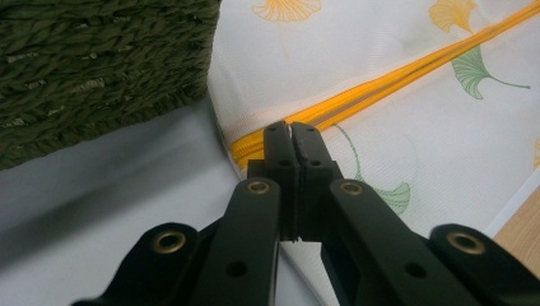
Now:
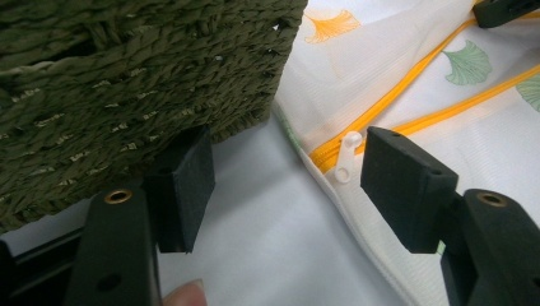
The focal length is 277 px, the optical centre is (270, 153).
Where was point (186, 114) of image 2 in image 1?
[92, 86]
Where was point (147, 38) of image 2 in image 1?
on the gripper
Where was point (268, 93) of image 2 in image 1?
[199, 69]
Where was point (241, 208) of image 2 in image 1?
[165, 196]
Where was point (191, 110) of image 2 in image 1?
[98, 82]
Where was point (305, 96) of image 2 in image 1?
[248, 75]
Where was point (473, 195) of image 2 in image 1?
on the gripper
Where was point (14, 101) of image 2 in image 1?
on the gripper
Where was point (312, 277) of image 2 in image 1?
hidden
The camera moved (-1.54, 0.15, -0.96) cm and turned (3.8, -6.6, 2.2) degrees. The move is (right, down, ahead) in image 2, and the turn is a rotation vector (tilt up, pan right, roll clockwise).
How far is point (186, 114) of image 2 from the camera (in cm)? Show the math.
In image 1: (92, 86)
Lens distortion: small
With the camera's turn undone = (92, 86) rotated by (-3.8, 6.6, -2.2) degrees = (134, 114)
Disparity in x = 134 - 186 = -52 px
Pixels from centre = 134 - 270 = -136 px
Depth = (focal length * move right - pixels from centre * move ahead) / disparity = (277 * (-1.54) - (-136) * (-0.96)) / (-52) = (-426.58 - 130.56) / (-52) = -557.14 / (-52) = 10.7 cm
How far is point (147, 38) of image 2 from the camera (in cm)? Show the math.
In image 1: it moves with the camera, so can't triangulate
Depth: about 6.5 cm
